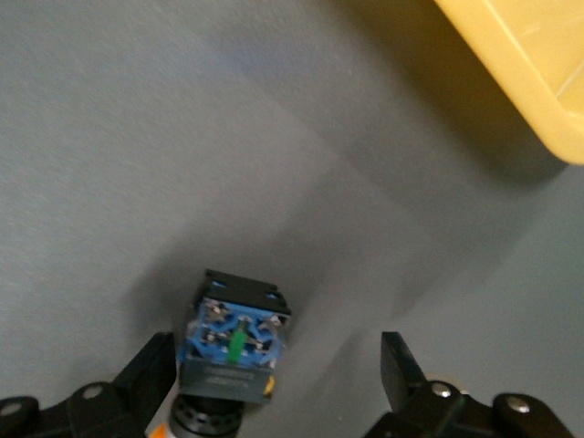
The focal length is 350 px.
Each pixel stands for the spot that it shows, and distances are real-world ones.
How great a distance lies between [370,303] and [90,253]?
124 millimetres

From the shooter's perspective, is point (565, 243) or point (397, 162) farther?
point (565, 243)

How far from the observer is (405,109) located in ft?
0.497

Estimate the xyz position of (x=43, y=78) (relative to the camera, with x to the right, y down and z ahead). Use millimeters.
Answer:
(-85, -48, 118)

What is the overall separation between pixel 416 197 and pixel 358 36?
0.074m

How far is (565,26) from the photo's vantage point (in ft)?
0.521

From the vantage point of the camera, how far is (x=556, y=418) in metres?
0.091

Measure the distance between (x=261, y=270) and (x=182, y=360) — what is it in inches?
1.88

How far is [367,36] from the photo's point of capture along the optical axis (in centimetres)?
14.0

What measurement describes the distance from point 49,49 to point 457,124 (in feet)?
0.529

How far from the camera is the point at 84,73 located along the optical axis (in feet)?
0.394

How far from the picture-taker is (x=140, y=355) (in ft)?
0.423

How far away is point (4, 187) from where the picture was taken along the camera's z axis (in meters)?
0.122

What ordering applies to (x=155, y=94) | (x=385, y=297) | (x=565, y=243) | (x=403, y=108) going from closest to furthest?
(x=155, y=94)
(x=403, y=108)
(x=385, y=297)
(x=565, y=243)

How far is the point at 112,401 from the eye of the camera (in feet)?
0.332

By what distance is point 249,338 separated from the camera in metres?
0.127

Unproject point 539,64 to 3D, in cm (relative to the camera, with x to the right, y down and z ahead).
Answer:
(11.2, -7.1, 16.0)

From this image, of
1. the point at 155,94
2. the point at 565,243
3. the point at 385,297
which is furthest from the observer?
the point at 565,243

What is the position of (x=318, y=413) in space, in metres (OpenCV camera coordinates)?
(0.012, 0.099, 0.179)

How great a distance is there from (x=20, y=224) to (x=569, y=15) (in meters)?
0.244

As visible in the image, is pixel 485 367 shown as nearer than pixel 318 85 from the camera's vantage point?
No

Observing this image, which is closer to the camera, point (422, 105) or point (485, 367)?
point (422, 105)

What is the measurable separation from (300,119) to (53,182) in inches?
3.72
